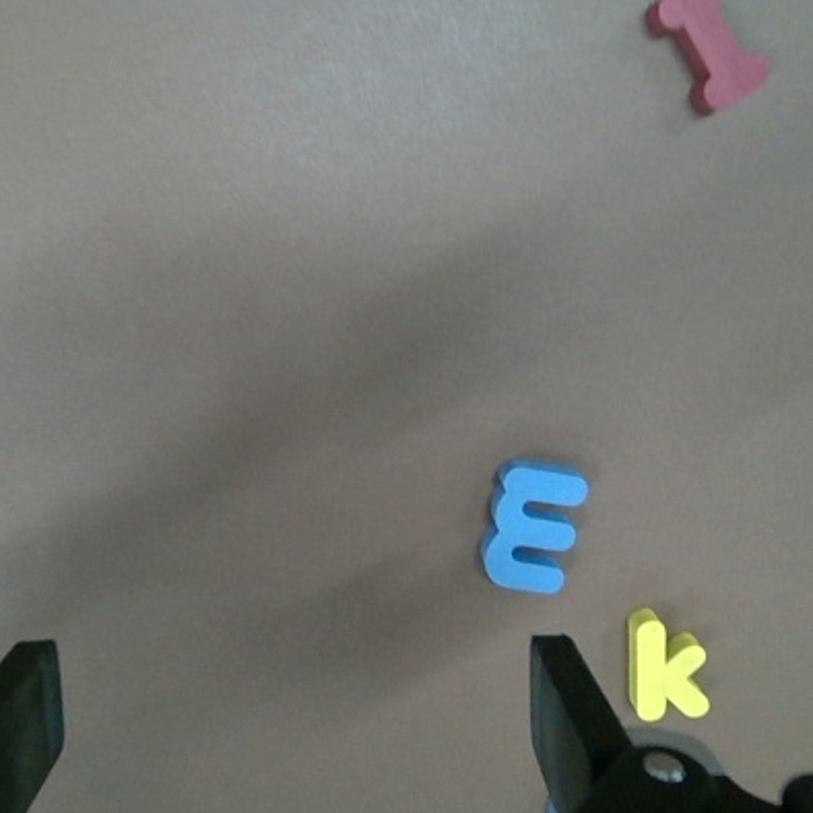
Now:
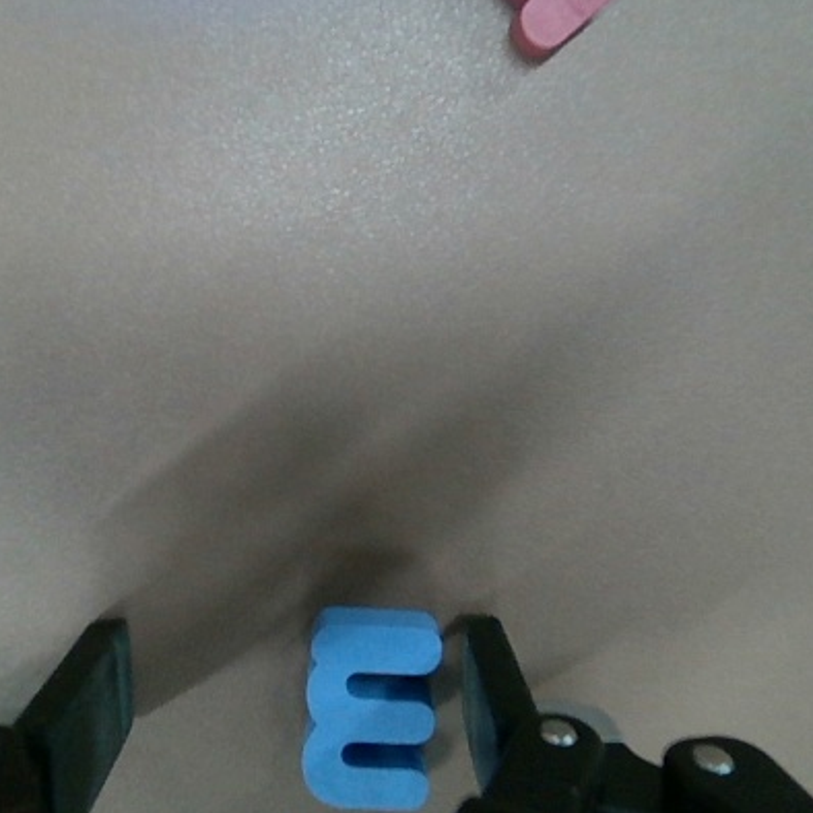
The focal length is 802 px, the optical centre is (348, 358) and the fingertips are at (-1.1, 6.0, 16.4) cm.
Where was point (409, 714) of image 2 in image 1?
[560, 531]
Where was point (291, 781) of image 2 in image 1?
[472, 568]
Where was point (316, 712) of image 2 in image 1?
[500, 524]
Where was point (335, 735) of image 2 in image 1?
[509, 540]
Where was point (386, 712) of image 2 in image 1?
[545, 528]
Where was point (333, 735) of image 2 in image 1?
[508, 539]
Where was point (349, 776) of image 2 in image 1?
[514, 567]
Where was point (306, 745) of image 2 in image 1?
[490, 544]
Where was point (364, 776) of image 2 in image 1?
[524, 569]
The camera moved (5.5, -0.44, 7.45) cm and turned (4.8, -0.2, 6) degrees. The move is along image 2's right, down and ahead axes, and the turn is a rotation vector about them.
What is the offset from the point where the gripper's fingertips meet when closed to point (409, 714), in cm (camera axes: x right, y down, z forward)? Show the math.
Same point in image 1: (560, 531)
Lens distortion: small
Without the rotation = (560, 531) rotated by (-4.8, 0.2, -6) degrees = (588, 579)
Parallax in x = 588 − 409 = 179 px
Pixels from centre = 588 − 348 = 240 px
Depth = (focal length × move right − pixels from centre × move ahead) ÷ parallax = (802 × 5.5 − 240 × 7.45) ÷ 179 = (4411 − 1788) ÷ 179 = 2623 ÷ 179 = 14.7 cm
Right of the camera = (x − centre x) × depth ÷ focal length = (409 − 348) × 14.7 ÷ 802 = 1.1 cm
Down from the camera = (y − centre y) × depth ÷ focal length = (714 − 358) × 14.7 ÷ 802 = 6.5 cm
Offset = (right, down, depth) − fingertips = (1.1, 6.5, 14.7) − (-1.1, 6.0, 16.4) = (2.2, 0.5, -1.7) cm
If I closed now, would that point be between the fingertips? maybe
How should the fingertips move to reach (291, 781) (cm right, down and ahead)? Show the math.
Same point in image 1: (472, 568)
Lens distortion: small
Without the rotation = (472, 568) rotated by (-4.8, 0.2, -6) degrees = (503, 627)
Parallax in x = 503 − 291 = 212 px
Pixels from centre = 503 − 348 = 155 px
Depth = (focal length × move right − pixels from centre × move ahead) ÷ parallax = (802 × 5.5 − 155 × 7.45) ÷ 212 = (4411 − 1154.75) ÷ 212 = 3256.25 ÷ 212 = 15.4 cm
Right of the camera = (x − centre x) × depth ÷ focal length = (291 − 348) × 15.4 ÷ 802 = -1.1 cm
Down from the camera = (y − centre y) × depth ÷ focal length = (781 − 358) × 15.4 ÷ 802 = 8.1 cm
Offset = (right, down, depth) − fingertips = (-1.1, 8.1, 15.4) − (-1.1, 6.0, 16.4) = (0.0, 2.1, -1.0) cm
If I closed now, would that point be between the fingertips? no
